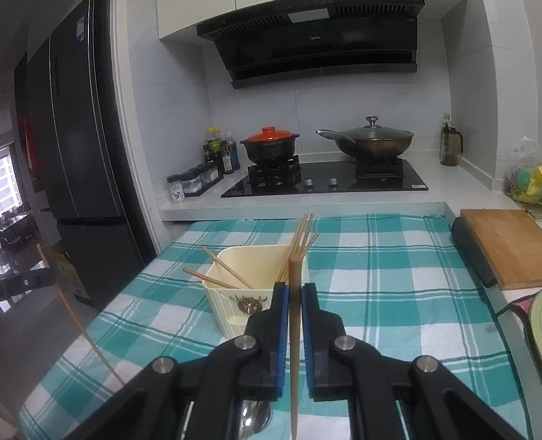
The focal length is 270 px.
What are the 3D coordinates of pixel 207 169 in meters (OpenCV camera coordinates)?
(-0.293, -0.231, 1.179)

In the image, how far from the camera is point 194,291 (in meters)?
0.60

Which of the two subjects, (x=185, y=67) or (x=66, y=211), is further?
(x=66, y=211)

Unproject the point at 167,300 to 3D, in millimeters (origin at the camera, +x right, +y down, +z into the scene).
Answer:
(-246, 187, 574)

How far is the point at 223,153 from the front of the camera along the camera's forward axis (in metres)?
1.33

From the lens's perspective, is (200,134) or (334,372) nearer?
(334,372)

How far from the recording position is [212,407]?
0.05 metres

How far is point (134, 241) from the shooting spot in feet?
3.48

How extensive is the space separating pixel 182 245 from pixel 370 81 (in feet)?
3.58

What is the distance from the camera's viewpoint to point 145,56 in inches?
33.57

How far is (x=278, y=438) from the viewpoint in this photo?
262mm

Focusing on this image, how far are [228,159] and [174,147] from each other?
320mm

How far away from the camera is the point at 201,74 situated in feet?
4.12

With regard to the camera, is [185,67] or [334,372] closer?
[334,372]

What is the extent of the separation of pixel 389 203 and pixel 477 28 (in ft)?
2.45

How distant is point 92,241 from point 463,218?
158.8cm

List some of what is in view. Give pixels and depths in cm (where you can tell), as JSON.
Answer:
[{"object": "fridge", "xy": [77, 162], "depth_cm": 100.8}, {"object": "cutting board", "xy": [514, 249], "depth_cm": 36.7}, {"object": "spoon", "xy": [254, 418], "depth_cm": 28.4}, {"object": "lighter wooden chopstick", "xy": [294, 335]}]

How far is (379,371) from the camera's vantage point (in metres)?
0.06
